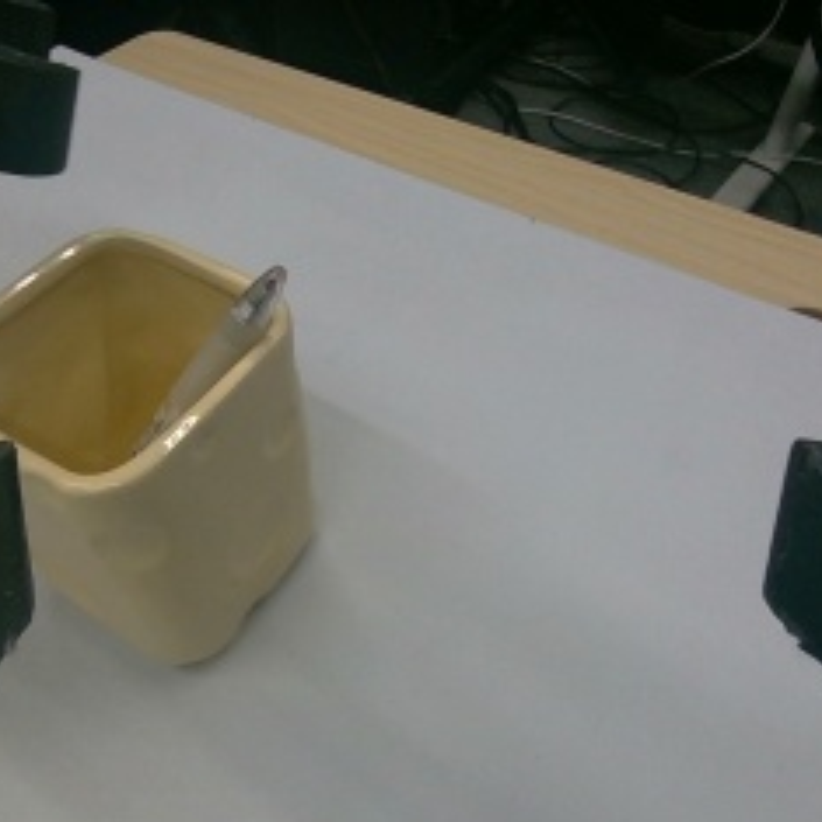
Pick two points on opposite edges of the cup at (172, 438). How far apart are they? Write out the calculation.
Physical size: about 12.6 cm
Opposite edges: (46, 257), (274, 584)
Apparent size = sqrt((274 - 46)^2 + (584 - 257)^2) = 399 px
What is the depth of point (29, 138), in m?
0.158
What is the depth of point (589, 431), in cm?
30.8
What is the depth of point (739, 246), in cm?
41.0
